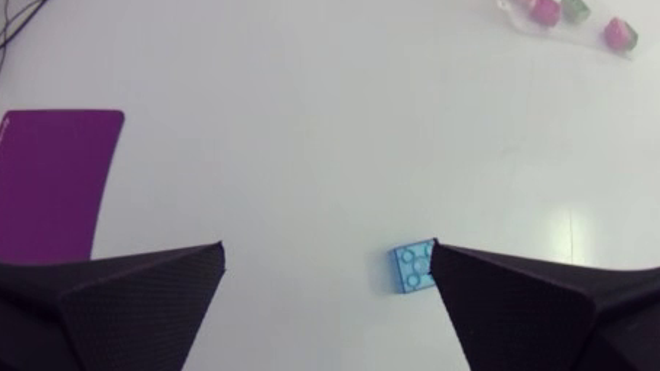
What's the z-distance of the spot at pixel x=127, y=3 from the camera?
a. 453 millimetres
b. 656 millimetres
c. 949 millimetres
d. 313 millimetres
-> d
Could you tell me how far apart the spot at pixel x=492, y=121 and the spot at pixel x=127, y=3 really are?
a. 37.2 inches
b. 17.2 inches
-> b
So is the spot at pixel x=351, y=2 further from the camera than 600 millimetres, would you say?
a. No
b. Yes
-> a
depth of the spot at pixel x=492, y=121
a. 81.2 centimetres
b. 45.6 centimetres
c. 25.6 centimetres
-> c
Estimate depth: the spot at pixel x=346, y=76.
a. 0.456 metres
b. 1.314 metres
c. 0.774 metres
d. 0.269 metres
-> d
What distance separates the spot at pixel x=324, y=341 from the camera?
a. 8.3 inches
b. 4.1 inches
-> a
